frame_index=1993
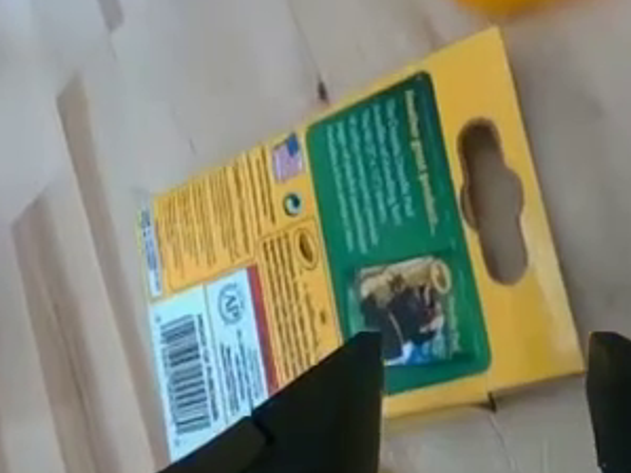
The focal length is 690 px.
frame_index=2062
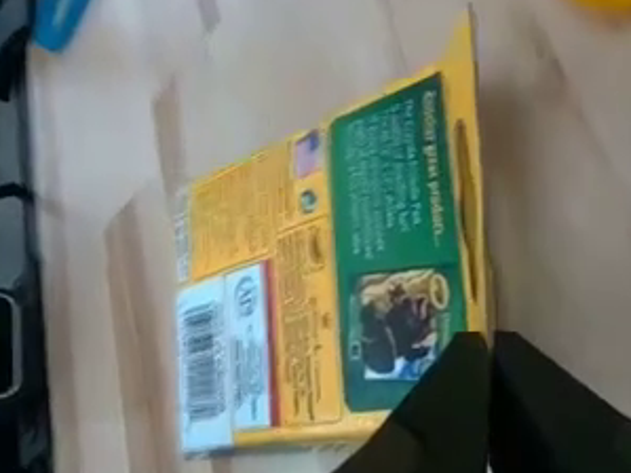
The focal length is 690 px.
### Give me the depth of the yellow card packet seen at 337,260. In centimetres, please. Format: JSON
{"estimate_cm": 14.5}

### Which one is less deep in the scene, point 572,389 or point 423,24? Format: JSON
{"estimate": "point 572,389"}

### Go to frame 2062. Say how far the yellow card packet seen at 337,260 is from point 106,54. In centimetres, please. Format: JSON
{"estimate_cm": 17.9}

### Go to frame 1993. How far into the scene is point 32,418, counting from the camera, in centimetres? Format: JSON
{"estimate_cm": 24.7}

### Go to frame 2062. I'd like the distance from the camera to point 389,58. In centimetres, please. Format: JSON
{"estimate_cm": 15.7}

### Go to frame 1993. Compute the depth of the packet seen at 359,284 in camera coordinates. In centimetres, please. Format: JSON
{"estimate_cm": 14.3}

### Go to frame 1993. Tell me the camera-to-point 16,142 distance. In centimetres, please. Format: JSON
{"estimate_cm": 27.1}

